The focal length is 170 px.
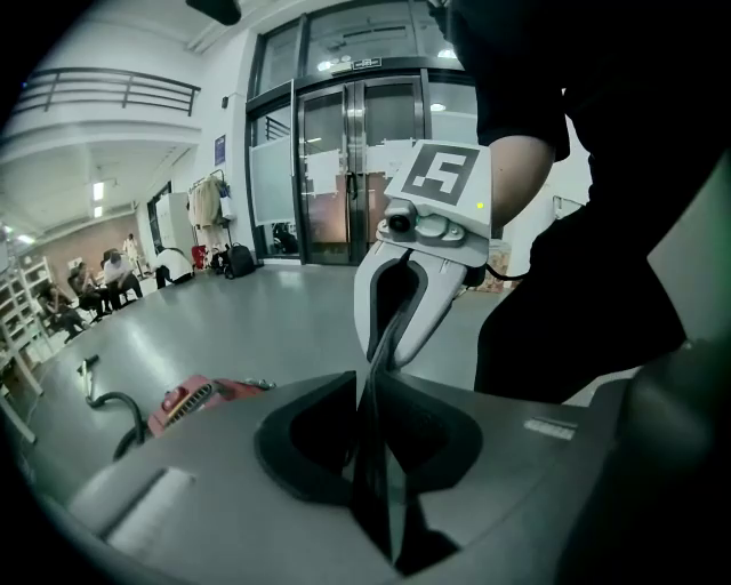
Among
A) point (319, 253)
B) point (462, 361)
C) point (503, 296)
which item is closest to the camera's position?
point (462, 361)

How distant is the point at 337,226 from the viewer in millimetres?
2337

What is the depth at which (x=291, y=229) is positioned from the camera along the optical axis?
256.5 cm

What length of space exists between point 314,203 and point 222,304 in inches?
69.63

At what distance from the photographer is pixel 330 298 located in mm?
1685

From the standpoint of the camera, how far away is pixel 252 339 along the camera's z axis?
1.126 meters

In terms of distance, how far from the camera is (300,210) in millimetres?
2345

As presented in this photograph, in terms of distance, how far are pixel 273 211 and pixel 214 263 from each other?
4.311ft

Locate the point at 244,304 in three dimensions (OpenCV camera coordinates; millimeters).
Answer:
(-1248, 154, 1579)

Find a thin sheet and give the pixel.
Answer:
(376, 371)

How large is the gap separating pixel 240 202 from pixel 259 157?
816mm

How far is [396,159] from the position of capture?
1.796 m

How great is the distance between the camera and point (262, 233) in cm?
275.4

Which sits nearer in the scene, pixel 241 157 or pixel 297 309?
pixel 297 309

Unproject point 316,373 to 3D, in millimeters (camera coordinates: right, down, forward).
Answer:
(-276, 478, 912)

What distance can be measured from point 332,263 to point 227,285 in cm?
154.5

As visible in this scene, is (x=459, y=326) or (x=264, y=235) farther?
(x=264, y=235)

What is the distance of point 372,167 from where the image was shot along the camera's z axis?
1.904 metres
